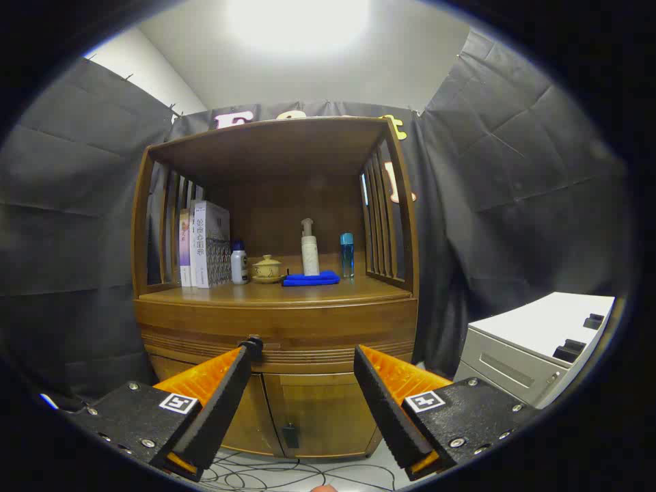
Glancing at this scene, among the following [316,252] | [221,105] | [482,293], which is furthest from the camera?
[221,105]

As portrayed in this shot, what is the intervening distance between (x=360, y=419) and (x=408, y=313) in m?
0.281

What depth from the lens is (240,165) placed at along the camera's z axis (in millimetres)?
561

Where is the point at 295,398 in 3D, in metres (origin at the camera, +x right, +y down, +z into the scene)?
(-0.049, 0.315, 0.313)

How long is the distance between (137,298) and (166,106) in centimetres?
158.1

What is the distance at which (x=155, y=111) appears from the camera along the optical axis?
853 mm

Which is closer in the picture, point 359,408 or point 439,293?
point 359,408

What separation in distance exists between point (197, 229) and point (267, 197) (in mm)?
297

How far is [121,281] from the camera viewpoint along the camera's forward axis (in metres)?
0.698

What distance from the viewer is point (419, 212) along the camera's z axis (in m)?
1.193

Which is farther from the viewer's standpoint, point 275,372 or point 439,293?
point 439,293

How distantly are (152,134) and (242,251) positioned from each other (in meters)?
1.219

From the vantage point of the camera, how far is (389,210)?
454mm

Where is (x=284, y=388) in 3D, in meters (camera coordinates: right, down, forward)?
(-0.068, 0.288, 0.313)

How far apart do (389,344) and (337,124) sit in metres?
0.475

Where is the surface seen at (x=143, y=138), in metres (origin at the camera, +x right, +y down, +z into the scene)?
(-1.059, -0.769, 0.829)

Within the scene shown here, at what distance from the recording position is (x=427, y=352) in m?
1.079

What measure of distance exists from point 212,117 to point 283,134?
47.97 inches

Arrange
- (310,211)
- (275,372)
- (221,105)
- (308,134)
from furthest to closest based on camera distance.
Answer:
(221,105) → (310,211) → (308,134) → (275,372)

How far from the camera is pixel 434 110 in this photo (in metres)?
1.056

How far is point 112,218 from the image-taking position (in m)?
0.692

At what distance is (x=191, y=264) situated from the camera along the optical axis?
0.499 metres

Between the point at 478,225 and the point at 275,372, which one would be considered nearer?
the point at 275,372
